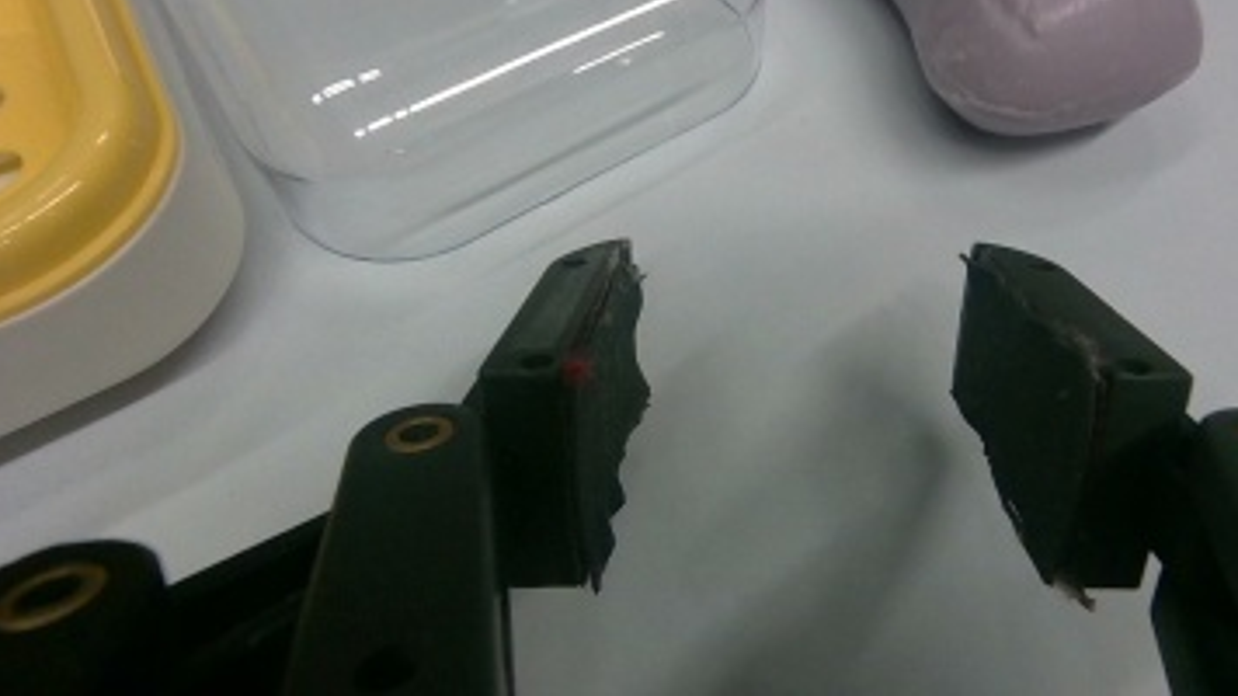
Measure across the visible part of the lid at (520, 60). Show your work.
Actual size ≈ 10.7 cm
Edges: (203, 60), (752, 60)
Apparent size = 752 - 203 = 549 px
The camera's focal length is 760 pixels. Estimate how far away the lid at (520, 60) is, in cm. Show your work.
Distance from the camera = focal length · actual size / apparent size = 760 · 10.7 / 549 = 14.8 cm
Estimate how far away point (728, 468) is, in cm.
11.0
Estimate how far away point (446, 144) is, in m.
0.137
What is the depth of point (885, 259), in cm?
13.0
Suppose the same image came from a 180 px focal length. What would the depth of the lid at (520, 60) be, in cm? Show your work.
Distance from the camera = focal length · actual size / apparent size = 180 · 10.7 / 549 = 3.5 cm
